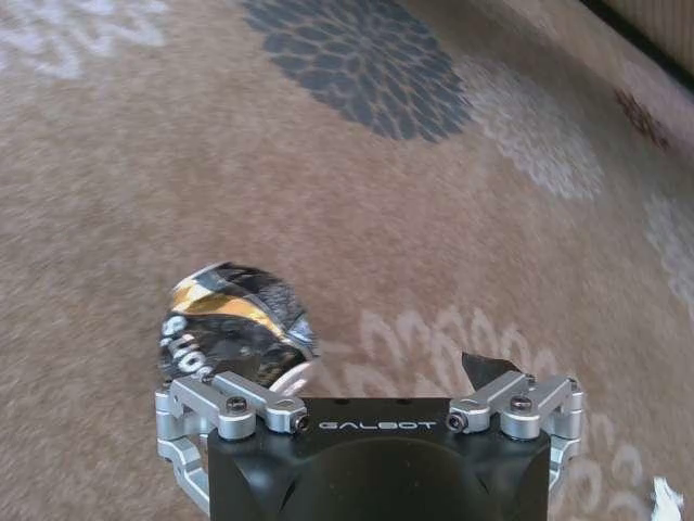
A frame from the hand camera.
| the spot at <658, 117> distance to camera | 115.7 cm |
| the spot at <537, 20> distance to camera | 107.6 cm |
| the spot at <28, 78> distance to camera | 33.0 cm |
